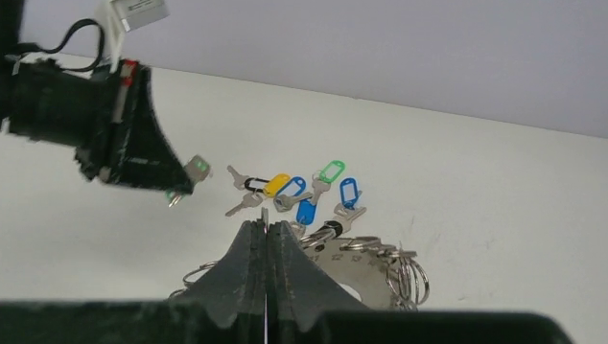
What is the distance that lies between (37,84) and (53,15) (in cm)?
63.5

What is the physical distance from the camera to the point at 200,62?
0.75 meters

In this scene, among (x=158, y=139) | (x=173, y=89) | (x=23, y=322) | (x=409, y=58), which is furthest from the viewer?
(x=173, y=89)

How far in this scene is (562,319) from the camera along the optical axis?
0.43 meters

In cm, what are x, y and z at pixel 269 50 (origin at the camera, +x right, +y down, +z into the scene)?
(-5.8, -20.3, 69.1)

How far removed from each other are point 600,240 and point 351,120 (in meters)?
0.35

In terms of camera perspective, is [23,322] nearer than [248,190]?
Yes

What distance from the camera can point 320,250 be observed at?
1.590 ft

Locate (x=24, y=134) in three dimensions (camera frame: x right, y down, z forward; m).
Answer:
(-0.204, -0.027, 0.285)

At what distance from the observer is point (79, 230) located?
50.2cm

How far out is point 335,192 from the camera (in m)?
0.55

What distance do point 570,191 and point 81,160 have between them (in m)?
0.57

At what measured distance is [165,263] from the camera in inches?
18.52

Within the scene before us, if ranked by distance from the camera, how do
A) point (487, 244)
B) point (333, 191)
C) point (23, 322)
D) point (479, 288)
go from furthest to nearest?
point (333, 191) → point (487, 244) → point (479, 288) → point (23, 322)

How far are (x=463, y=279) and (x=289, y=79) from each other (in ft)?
1.41

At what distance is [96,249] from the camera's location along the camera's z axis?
482mm

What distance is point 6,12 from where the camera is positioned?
9.65 inches

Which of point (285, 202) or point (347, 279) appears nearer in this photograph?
point (347, 279)

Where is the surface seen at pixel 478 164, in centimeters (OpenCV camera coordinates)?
(24.1, -1.1, 59.6)

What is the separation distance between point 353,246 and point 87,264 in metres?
0.31

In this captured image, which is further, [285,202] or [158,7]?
[285,202]

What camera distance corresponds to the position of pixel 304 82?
2.355 feet

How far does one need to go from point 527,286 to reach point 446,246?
0.09m
